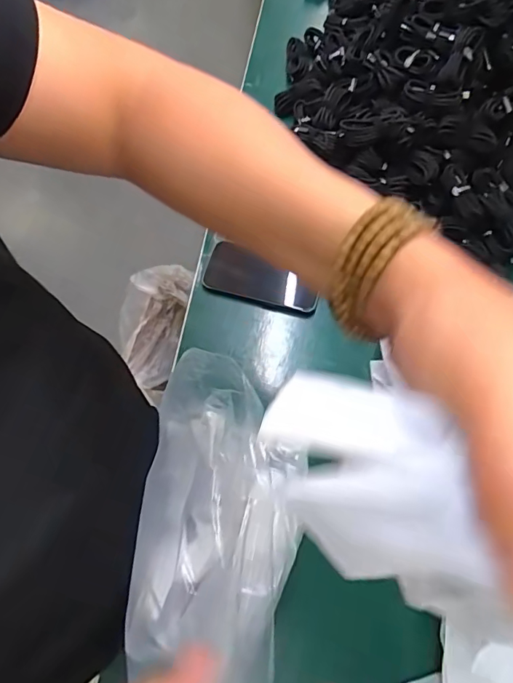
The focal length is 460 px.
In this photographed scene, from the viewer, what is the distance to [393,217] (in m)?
0.19

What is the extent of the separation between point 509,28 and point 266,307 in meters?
0.47

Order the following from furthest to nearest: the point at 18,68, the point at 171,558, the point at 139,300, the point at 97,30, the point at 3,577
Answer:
the point at 139,300, the point at 171,558, the point at 3,577, the point at 97,30, the point at 18,68

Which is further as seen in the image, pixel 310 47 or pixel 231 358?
pixel 310 47

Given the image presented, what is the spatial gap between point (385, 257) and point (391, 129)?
431 millimetres

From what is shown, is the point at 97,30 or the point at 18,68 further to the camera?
the point at 97,30

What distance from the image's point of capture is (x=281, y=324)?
576mm

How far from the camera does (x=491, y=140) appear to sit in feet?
1.83

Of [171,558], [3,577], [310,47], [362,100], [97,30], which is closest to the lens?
[97,30]

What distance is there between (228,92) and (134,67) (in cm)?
5.7

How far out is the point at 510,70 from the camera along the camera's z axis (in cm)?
54.8

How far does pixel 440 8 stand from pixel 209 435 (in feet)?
1.99

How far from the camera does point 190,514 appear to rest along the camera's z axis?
0.40 m

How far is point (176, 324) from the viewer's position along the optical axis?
1019 mm

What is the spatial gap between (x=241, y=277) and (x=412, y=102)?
318 mm

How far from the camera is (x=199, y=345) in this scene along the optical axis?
0.57m

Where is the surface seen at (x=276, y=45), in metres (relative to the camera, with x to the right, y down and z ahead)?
(0.047, -0.659, 0.932)

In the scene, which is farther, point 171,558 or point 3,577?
point 171,558

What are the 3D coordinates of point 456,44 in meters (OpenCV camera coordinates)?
(0.253, -0.376, 0.527)

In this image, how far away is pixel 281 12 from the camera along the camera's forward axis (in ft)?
2.89

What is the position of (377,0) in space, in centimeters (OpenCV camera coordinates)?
(19.4, -54.7, 66.1)

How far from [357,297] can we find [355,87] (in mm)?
559

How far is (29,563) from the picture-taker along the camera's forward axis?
27.7 cm
